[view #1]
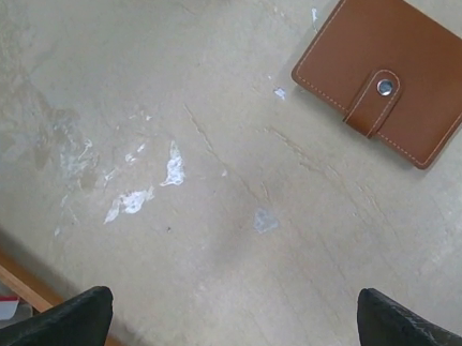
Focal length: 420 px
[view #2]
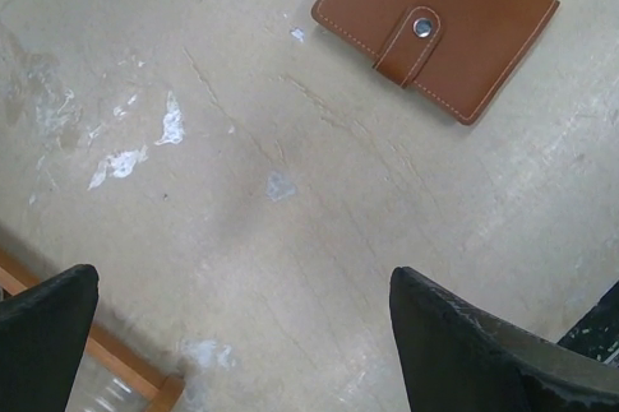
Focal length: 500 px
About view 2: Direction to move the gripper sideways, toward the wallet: right.
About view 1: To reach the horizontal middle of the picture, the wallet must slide left.
